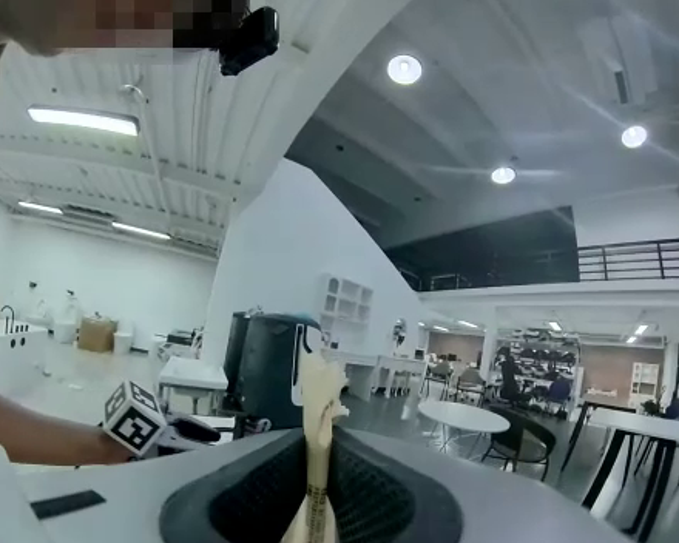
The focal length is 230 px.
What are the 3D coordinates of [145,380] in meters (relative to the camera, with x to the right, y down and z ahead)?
(-3.119, 1.634, 2.736)

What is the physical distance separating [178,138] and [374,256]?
355.8cm

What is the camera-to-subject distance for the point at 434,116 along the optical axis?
201.46 inches

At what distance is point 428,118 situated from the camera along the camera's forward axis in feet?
17.042

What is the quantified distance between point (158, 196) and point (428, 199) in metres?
7.738

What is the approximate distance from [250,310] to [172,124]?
202.7 centimetres

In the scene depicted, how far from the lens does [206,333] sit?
6.717ft

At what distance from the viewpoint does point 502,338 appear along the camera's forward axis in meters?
5.128

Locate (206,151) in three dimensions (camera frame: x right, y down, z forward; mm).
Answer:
(-1414, -1367, 2257)

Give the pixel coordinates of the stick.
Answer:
(312,517)

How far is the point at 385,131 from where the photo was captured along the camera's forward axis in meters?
5.767

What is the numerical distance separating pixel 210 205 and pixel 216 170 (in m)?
1.114

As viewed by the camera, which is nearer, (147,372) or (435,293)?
(147,372)

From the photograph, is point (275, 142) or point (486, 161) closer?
point (275, 142)

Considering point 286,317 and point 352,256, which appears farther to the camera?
point 352,256

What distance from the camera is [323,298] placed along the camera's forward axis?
3534mm

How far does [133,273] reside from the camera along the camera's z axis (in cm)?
422.9

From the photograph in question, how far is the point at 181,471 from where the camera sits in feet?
0.204
